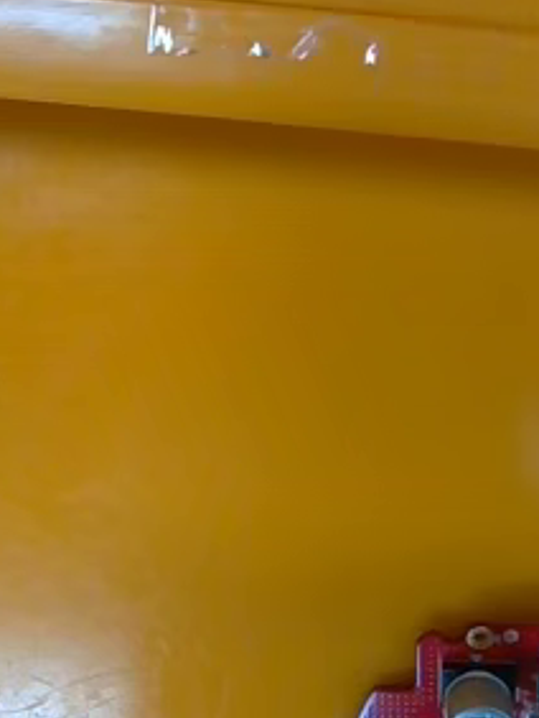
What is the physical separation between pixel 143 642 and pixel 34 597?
29mm

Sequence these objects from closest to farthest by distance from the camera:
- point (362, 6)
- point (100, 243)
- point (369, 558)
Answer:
point (362, 6) → point (100, 243) → point (369, 558)

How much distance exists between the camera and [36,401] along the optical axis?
0.22 m

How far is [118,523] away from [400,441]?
0.07 m

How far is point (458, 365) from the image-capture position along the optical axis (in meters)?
0.22

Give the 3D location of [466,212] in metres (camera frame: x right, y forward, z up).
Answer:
(0.040, 0.213, 0.030)

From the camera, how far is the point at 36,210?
8.15 inches

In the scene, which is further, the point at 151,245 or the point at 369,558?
the point at 369,558

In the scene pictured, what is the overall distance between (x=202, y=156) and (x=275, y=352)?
44 millimetres

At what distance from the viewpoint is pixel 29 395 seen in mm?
218

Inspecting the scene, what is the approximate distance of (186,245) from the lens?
0.693 feet

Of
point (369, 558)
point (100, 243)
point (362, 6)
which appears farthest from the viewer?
point (369, 558)

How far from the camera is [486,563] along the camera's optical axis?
0.779 ft

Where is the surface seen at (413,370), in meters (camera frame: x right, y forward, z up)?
(0.031, 0.222, -0.003)

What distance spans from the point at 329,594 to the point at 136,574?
46 millimetres

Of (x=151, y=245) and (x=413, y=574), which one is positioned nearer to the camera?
(x=151, y=245)

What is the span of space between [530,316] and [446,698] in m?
0.09

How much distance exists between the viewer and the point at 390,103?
14.5cm

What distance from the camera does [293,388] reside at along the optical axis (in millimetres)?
222

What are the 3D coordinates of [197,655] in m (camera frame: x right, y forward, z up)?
(-0.018, 0.240, -0.073)

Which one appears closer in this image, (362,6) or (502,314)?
(362,6)

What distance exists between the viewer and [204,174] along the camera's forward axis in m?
0.21

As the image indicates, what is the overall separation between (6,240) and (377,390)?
0.283 feet
